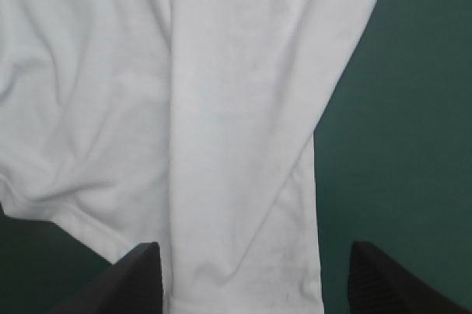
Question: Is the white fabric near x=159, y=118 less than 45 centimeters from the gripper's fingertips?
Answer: Yes.

